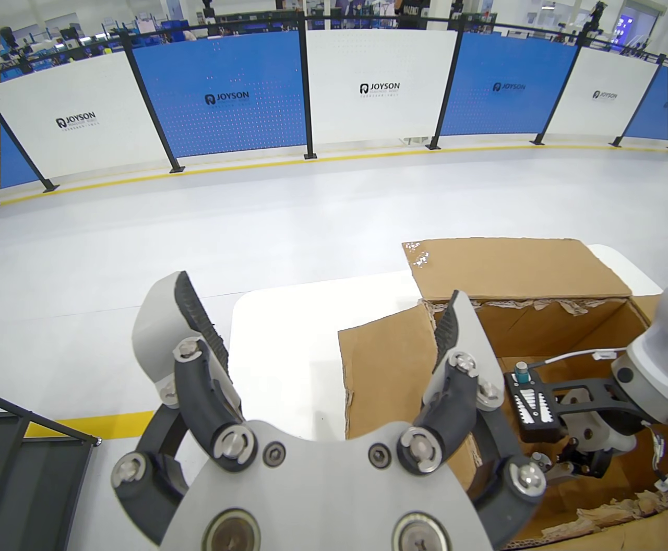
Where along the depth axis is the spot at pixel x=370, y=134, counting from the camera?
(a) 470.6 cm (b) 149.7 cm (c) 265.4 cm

c

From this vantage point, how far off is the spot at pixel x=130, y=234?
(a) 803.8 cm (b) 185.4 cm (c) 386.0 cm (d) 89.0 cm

b

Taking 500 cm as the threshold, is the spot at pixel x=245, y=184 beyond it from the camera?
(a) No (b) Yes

a

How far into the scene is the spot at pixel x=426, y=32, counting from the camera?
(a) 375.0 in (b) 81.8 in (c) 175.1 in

b

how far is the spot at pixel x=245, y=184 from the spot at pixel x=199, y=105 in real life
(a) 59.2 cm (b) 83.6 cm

b

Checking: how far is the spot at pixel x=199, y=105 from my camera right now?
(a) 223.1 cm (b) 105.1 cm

a

